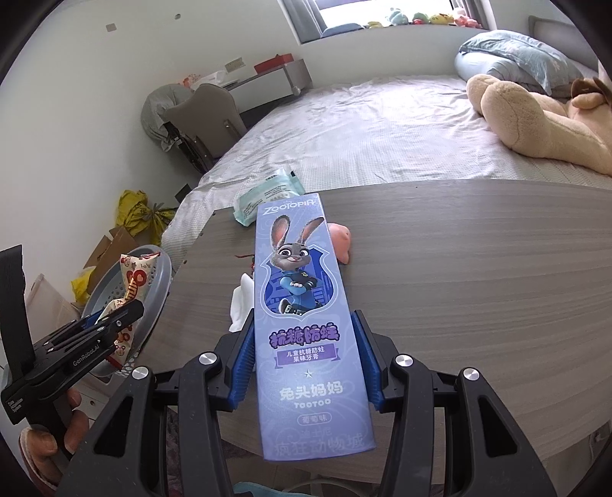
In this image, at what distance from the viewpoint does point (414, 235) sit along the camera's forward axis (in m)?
0.215

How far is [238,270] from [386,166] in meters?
0.390

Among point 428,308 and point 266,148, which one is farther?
point 266,148

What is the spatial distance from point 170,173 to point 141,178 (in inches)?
10.33

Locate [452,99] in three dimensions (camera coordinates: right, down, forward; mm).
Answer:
(602, -644, 667)

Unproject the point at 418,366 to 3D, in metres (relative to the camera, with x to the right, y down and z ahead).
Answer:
(0.039, 0.039, 0.069)

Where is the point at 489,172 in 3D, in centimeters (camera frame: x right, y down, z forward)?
(37.6, -17.0, 35.0)

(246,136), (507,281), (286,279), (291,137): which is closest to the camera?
(286,279)

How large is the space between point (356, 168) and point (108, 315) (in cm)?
51.7

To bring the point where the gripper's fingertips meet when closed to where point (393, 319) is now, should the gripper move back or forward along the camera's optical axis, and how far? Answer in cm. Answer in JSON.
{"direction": "forward", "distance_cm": 4.3}

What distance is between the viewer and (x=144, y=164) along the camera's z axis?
1.250 meters

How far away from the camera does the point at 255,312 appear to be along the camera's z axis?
10.5 cm

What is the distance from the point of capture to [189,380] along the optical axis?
0.061m

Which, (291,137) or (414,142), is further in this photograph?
(291,137)

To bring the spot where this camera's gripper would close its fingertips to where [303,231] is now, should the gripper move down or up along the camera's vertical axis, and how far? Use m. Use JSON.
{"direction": "up", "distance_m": 0.050}

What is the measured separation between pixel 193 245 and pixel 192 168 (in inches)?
65.04

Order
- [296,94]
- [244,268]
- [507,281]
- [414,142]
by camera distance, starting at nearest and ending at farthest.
[507,281] → [244,268] → [414,142] → [296,94]

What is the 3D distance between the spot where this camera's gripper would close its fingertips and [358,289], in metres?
0.084

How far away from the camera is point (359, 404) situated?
0.072 meters

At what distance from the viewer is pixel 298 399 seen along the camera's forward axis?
7.7cm

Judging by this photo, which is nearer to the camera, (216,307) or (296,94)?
(216,307)

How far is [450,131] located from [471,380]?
684 millimetres

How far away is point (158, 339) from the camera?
24.3 centimetres

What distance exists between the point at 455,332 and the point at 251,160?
78.6 cm

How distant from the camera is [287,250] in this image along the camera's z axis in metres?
0.126

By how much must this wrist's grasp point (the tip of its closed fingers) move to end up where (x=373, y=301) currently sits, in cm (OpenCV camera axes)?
(5.5, 0.2, 5.9)

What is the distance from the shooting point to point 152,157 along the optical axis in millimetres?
1298
